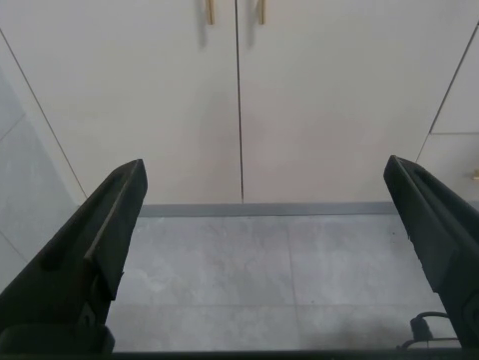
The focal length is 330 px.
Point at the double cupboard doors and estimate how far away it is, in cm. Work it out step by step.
Location: (325, 90)
Endpoints: (39, 102), (440, 102)
Span in pixels = 440 - 39 = 401 px
Real span ≈ 81.0 cm
Distance from the camera = focal length · real span / span in pixels = 330 · 81.0 / 401 = 66.7 cm
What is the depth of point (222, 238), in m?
0.94
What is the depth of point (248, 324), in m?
0.78
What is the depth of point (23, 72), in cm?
60.1
